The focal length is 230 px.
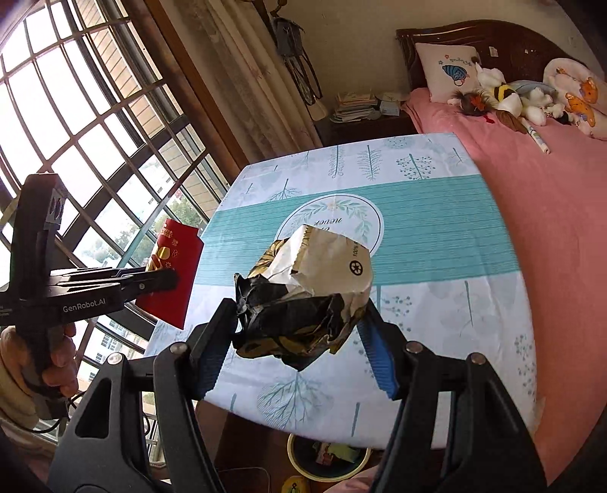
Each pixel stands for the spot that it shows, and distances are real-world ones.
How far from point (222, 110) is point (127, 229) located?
63.0cm

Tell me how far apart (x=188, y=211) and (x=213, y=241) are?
397 mm

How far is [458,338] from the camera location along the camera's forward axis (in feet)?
0.686

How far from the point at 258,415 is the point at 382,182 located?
0.457m

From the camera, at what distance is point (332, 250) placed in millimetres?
111

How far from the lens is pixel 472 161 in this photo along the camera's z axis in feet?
1.249

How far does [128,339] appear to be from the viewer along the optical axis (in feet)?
1.776

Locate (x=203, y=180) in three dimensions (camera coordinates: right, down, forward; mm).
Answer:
(-395, -240, 908)

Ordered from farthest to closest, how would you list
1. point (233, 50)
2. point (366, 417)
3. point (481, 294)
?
point (233, 50)
point (481, 294)
point (366, 417)

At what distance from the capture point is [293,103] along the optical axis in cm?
101.5

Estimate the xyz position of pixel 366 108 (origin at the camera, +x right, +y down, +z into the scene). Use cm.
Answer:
(37.2, -70.0, 109.2)

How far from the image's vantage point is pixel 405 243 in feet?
1.081

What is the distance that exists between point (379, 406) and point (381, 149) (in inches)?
20.97

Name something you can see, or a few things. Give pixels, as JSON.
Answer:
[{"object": "crumpled bag", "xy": [304, 300]}, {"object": "bin", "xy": [300, 467]}, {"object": "bed", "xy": [531, 228]}]

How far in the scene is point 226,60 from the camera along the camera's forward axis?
74.4 centimetres

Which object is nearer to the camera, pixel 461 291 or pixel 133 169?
pixel 461 291

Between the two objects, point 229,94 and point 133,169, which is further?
point 229,94

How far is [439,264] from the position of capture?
0.933 feet
